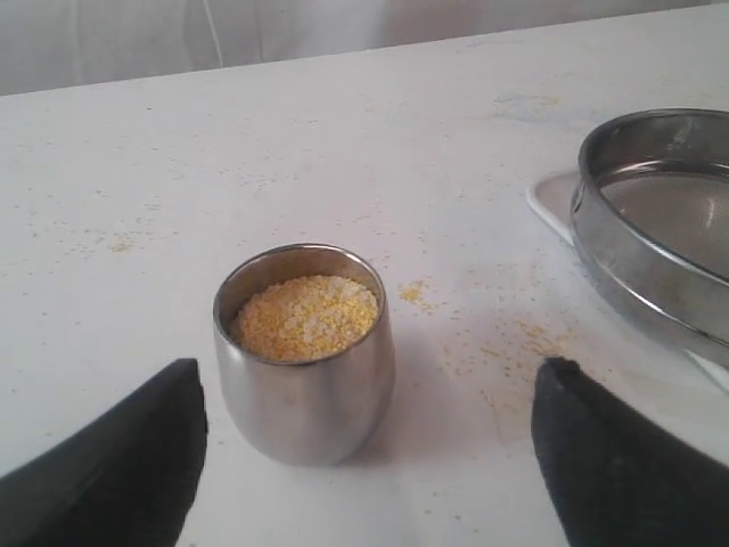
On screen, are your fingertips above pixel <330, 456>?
yep
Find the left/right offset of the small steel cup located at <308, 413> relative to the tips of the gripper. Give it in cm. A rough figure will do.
2 centimeters to the left
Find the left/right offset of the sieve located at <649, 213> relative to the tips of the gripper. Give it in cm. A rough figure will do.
19 centimeters to the right
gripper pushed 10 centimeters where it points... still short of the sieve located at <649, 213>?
yep
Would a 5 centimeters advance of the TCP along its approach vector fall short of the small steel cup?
yep
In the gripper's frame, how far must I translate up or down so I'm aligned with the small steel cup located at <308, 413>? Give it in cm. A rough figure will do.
5 centimeters down
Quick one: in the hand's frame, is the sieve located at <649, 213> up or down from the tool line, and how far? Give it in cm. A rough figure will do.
4 centimeters down
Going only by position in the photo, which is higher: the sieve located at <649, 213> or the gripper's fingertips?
the sieve located at <649, 213>
